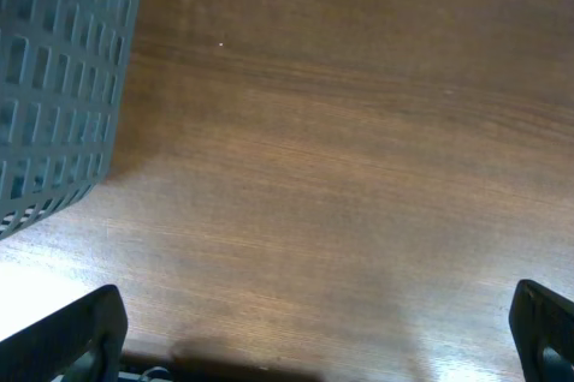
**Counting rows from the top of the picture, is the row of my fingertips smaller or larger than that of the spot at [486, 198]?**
Larger.

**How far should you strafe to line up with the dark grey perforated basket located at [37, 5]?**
16.9 centimeters left.

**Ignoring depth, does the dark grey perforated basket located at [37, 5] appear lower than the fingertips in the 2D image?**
No.

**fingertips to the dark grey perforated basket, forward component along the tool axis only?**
17.7 centimeters.

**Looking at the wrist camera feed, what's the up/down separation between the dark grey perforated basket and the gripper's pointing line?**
5.7 centimeters up.

